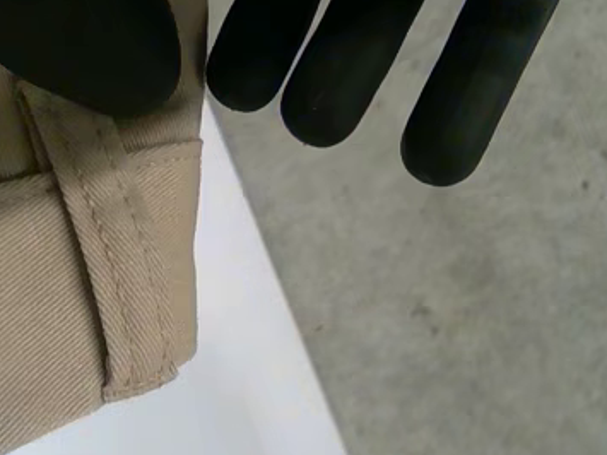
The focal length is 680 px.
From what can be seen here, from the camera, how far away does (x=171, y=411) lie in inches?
13.44

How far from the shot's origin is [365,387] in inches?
23.99

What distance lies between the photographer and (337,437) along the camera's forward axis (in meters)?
0.608

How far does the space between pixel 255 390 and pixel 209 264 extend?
8.9 cm

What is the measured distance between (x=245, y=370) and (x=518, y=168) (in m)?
0.274

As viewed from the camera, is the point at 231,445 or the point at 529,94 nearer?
the point at 231,445

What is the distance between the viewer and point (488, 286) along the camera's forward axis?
1.889ft

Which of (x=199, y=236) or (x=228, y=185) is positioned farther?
(x=228, y=185)

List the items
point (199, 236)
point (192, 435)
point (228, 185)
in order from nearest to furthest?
point (192, 435) → point (199, 236) → point (228, 185)

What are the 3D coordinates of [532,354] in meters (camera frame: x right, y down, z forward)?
(0.184, 0.102, 0.577)

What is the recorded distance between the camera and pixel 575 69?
538mm

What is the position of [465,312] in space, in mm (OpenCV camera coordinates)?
(133, 69, 582)

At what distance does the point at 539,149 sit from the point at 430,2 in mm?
147

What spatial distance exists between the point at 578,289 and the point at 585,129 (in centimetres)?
12.7

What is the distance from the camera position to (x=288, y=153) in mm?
592

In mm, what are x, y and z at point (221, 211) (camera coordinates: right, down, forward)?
(-64, -13, 526)

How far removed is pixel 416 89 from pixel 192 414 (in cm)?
33.1

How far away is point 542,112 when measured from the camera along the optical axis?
21.54 inches

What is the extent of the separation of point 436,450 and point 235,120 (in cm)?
33.3

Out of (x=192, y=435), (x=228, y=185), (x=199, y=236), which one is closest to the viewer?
(x=192, y=435)

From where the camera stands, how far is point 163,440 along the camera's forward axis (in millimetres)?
325

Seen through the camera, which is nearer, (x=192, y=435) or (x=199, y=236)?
(x=192, y=435)

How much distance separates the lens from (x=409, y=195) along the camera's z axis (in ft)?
1.895
